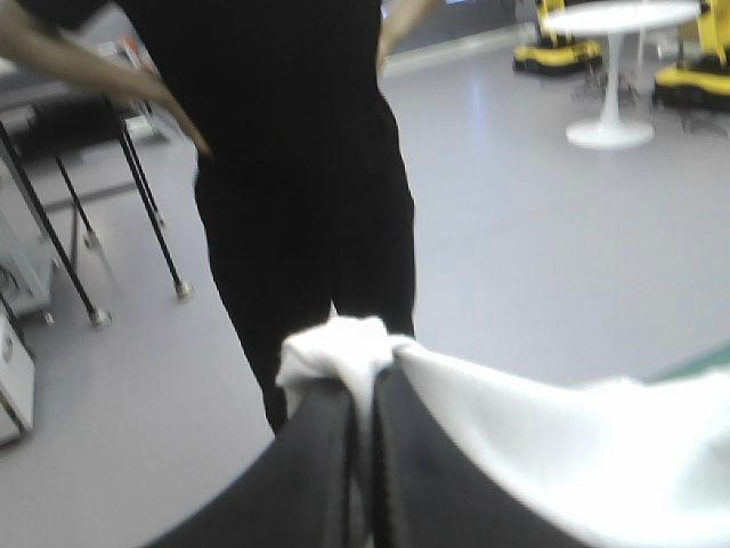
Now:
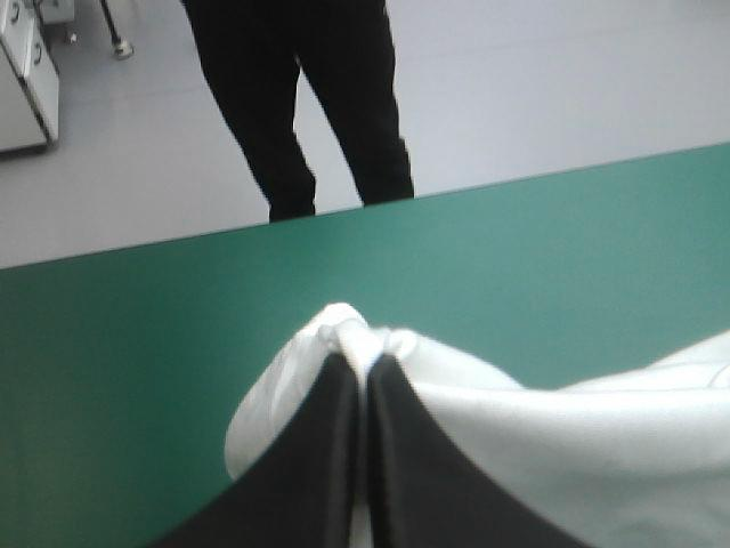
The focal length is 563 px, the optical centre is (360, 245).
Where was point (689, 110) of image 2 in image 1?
[673, 256]
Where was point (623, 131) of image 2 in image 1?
[617, 292]
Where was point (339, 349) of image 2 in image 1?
moved
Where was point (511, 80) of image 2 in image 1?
[489, 264]
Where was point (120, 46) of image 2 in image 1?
[96, 318]
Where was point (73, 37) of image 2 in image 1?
[49, 317]
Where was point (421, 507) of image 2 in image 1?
on the gripper
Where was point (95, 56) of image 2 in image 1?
[71, 330]
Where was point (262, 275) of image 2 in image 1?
out of view
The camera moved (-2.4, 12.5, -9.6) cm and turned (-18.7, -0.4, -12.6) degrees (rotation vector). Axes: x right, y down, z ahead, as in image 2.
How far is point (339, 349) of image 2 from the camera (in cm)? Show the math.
In image 1: it moved, so can't triangulate
Depth ≈ 11.8 cm
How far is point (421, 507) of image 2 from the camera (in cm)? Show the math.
In image 1: it moves with the camera, so can't triangulate
Depth ≈ 6.6 cm
